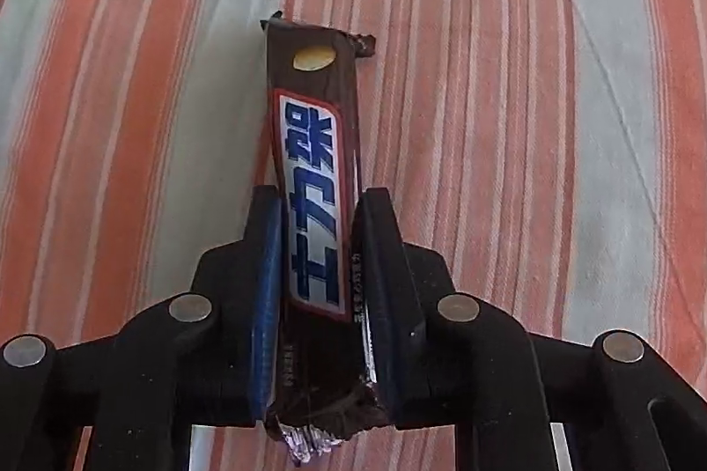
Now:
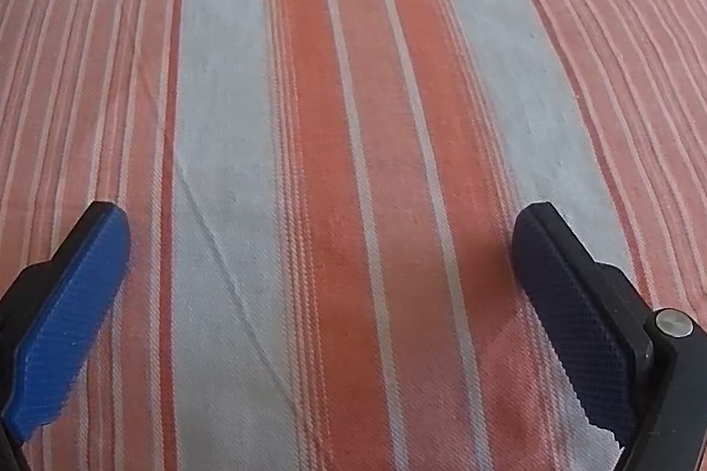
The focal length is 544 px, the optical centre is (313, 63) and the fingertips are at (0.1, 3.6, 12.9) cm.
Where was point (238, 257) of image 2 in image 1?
[625, 93]
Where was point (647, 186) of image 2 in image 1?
out of view
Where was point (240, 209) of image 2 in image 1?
[626, 55]
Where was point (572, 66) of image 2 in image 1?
out of view
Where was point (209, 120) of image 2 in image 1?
out of view
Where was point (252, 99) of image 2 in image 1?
out of view
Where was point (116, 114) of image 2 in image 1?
out of view
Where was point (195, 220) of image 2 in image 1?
[593, 57]
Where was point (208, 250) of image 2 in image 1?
[603, 84]
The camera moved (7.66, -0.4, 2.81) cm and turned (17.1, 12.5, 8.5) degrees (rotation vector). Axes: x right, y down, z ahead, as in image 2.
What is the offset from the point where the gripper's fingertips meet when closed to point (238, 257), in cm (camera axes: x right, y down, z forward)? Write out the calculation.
Same point in image 1: (625, 93)
Lens distortion: too large to triangulate
Depth by eye ~ 11.4 cm
Right of the camera ~ -1.6 cm
Down from the camera ~ 4.3 cm
From the fingertips = (right, down, depth) - fingertips = (-1.6, 4.3, 11.4) - (0.1, 3.6, 12.9) = (-1.7, 0.7, -1.5) cm
Between the fingers? yes
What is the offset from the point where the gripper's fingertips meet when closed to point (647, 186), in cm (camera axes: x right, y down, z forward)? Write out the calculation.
Same point in image 1: out of view, so can't triangulate
Depth by eye ~ 12.0 cm
Right of the camera ~ 8.7 cm
Down from the camera ~ 3.2 cm
From the fingertips = (right, down, depth) - fingertips = (8.7, 3.2, 12.0) - (0.1, 3.6, 12.9) = (8.6, -0.4, -0.9) cm
Between the fingers? no
